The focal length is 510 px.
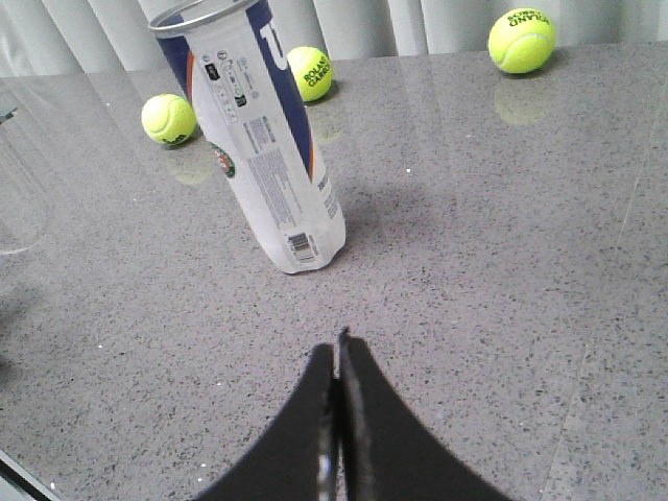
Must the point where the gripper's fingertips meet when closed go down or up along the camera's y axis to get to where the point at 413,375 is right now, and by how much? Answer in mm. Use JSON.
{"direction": "down", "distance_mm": 53}

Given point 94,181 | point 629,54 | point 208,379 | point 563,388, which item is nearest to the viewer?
point 563,388

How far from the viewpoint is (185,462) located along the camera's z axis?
0.318 metres

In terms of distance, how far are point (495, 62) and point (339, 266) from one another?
1.044 ft

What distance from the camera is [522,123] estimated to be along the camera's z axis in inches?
19.77

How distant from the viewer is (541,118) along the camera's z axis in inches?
19.65

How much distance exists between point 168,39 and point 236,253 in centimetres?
22.1

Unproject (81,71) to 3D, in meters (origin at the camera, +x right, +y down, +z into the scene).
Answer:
(-0.547, -0.367, 1.141)

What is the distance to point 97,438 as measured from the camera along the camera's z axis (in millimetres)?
351

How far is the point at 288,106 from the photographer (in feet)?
1.073

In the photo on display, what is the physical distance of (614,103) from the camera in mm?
484

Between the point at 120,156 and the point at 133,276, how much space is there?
0.295 metres

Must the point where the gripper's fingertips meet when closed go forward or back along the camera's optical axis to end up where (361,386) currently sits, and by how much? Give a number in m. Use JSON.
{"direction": "back", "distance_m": 0.026}

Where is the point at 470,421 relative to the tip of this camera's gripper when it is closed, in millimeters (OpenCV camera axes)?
(75, 70, 172)

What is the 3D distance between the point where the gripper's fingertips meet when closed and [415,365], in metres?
0.220

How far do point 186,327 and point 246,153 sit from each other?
0.160m

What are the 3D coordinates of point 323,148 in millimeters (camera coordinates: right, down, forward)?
(-8, -101, 577)

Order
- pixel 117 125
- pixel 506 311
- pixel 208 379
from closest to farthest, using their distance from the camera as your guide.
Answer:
pixel 506 311
pixel 208 379
pixel 117 125

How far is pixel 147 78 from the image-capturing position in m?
0.958

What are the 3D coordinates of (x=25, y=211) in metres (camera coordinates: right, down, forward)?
(-0.390, -0.035, 0.664)

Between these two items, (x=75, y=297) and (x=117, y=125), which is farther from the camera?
(x=117, y=125)

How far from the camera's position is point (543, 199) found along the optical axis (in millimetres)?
411

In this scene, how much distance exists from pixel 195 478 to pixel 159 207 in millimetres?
342

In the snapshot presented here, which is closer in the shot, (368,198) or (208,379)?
(208,379)

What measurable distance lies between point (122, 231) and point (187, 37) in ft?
1.080

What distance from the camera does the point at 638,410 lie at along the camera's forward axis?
268mm

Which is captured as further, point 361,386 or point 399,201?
point 399,201
